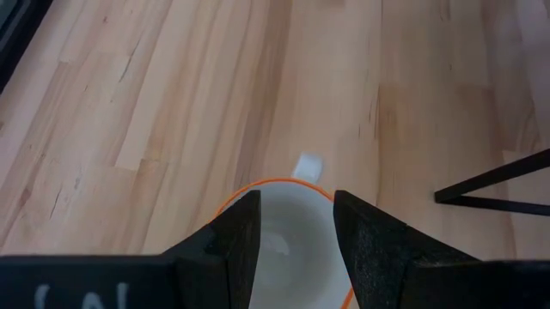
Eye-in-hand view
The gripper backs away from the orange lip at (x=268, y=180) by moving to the right.
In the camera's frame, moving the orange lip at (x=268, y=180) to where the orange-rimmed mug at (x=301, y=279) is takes 0.7 inches to the right, 2.2 inches down and 0.1 inches back.
